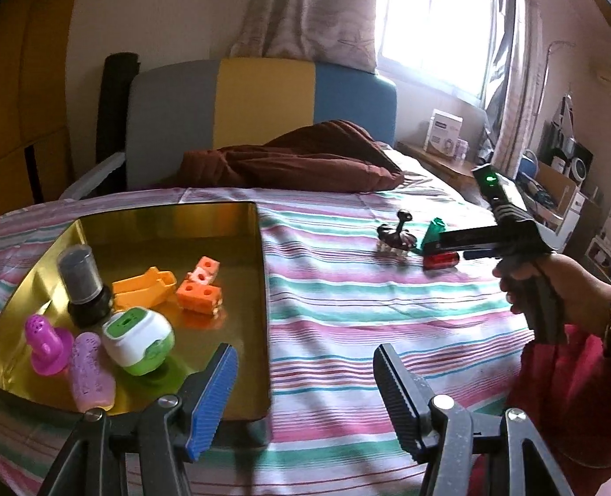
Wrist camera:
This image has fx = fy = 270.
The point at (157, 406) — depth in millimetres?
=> 63 mm
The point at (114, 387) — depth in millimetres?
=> 148 mm
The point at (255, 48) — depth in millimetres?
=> 951 mm
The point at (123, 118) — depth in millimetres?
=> 869 mm
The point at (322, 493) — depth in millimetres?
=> 120 mm
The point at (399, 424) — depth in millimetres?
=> 72 mm
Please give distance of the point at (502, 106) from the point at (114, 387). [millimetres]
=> 2048 mm
